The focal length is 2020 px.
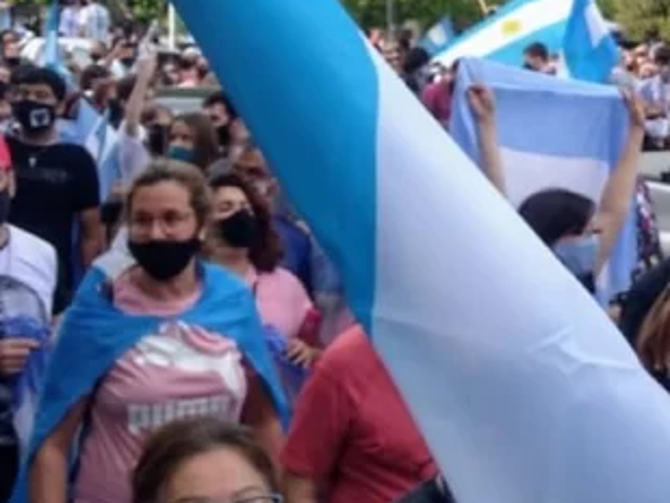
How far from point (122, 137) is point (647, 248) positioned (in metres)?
3.56

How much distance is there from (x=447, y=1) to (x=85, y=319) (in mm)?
42309

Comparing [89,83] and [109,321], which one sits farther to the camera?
[89,83]

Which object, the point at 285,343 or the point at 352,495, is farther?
the point at 285,343

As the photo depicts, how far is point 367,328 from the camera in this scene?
7.22 ft

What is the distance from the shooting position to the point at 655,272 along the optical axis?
5.23 metres

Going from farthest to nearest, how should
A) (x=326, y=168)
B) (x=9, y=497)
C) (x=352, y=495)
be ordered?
(x=9, y=497), (x=352, y=495), (x=326, y=168)

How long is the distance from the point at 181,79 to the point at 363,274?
18086mm

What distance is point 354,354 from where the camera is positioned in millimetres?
4104

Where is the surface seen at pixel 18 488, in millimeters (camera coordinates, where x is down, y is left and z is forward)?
(550, 733, 4771)

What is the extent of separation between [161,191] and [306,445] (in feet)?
2.75

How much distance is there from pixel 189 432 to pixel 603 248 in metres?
3.40

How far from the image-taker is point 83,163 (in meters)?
7.64

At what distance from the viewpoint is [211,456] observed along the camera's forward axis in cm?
287

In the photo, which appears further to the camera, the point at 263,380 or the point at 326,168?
the point at 263,380

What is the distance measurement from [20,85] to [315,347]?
106 inches

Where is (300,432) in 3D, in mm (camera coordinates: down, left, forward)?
(368, 70, 4143)

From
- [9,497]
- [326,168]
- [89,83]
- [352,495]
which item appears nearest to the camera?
[326,168]

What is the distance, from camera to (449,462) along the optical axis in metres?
2.19

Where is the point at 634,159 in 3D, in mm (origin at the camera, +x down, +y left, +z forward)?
(-298, -969, 6519)

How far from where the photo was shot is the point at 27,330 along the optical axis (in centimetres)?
509

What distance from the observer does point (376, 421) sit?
4.05 meters

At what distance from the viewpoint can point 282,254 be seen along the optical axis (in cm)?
623
